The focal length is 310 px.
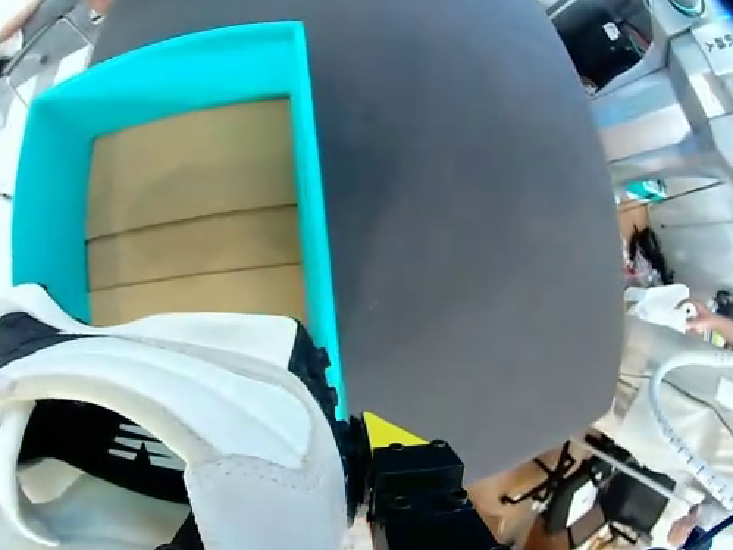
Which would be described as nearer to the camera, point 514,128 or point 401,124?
point 401,124

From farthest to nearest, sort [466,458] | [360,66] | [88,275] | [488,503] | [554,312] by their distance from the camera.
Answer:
[488,503] > [554,312] > [466,458] > [360,66] > [88,275]

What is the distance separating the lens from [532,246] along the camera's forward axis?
431 millimetres

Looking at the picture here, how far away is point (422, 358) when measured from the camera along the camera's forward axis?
38.3 cm

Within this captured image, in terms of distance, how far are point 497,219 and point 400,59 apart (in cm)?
27.3

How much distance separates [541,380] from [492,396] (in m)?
0.11

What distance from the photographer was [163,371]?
61 millimetres

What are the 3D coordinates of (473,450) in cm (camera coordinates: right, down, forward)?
(17.5, 26.8, 41.0)

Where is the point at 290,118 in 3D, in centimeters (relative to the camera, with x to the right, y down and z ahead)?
(-8.7, -19.1, 33.4)

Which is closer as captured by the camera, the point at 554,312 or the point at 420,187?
the point at 420,187

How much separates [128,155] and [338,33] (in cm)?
33.7

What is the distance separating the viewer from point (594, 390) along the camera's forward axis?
489 mm

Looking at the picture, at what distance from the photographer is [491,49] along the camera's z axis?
425 millimetres

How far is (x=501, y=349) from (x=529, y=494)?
162.0cm

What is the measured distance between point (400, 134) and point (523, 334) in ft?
1.10

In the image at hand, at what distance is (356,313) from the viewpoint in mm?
361

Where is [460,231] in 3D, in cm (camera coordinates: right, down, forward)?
(12.5, -5.8, 39.6)

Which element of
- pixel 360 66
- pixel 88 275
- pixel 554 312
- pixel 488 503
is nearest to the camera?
pixel 88 275

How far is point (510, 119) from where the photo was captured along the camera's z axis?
426 millimetres

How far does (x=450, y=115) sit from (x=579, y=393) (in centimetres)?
54.7

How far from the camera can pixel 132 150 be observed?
28.4 centimetres

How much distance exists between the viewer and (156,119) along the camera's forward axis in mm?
292

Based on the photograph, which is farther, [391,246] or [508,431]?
[508,431]
